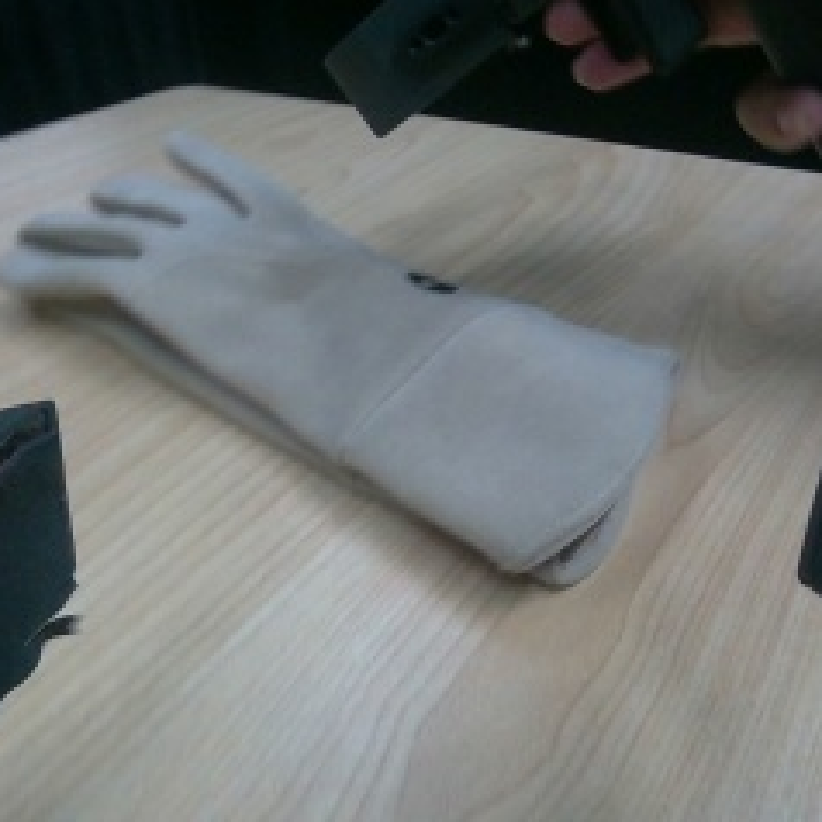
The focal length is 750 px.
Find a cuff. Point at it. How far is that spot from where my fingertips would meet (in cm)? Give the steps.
Where the fingertips would meet: pixel (430, 457), depth ≈ 11.4 cm
Cuff: pixel (523, 429), depth ≈ 18.1 cm
Forward = object depth - fingertip depth = 18.1 - 11.4 = 6.7 cm
Right of the fingertips ≈ 2.8 cm
Down from the fingertips ≈ -0.2 cm
Straight-line distance = √(forward² + right² + down²) = √(6.7² + 2.8² + (-0.2)²) = 7.3 cm
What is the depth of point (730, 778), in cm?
12.9
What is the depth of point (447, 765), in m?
0.134
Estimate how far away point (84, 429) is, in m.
0.225
